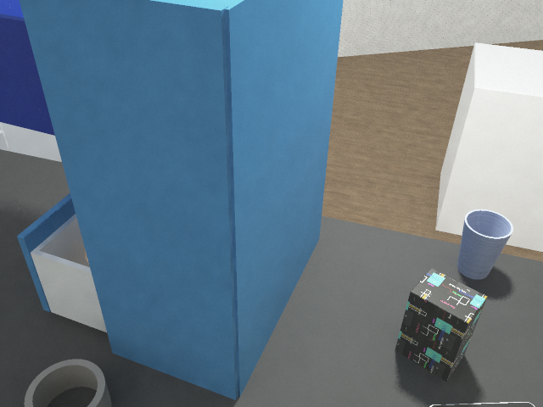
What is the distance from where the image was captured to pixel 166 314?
62.8 centimetres

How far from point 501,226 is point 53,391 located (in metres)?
0.717

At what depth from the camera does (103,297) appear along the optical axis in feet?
2.168

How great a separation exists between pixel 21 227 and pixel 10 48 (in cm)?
53.0

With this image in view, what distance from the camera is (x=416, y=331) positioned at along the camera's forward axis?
0.703 metres

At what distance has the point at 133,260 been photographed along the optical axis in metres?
0.592

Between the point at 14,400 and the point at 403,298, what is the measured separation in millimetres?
580

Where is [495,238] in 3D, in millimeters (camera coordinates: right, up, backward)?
(347, -55, -799)

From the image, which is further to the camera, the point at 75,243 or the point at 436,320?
the point at 75,243

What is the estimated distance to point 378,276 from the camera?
0.869 m

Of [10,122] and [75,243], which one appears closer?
[10,122]

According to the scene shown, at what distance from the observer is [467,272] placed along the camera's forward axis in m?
0.867

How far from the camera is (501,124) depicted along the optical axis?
201.5cm

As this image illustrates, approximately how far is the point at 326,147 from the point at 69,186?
1.318 ft

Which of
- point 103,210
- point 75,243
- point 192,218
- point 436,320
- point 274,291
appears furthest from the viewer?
point 75,243

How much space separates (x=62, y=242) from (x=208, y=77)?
1.476ft

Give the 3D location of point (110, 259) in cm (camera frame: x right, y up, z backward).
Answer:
(-19.0, -6.6, -60.7)

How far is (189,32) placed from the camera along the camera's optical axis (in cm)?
39.8

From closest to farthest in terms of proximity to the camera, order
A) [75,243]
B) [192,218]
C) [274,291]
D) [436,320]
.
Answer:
[192,218] < [436,320] < [274,291] < [75,243]

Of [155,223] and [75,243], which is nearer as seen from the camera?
[155,223]

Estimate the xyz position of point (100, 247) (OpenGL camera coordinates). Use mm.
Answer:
(-200, -51, -601)

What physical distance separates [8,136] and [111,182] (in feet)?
4.965

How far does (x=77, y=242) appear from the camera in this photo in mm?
785
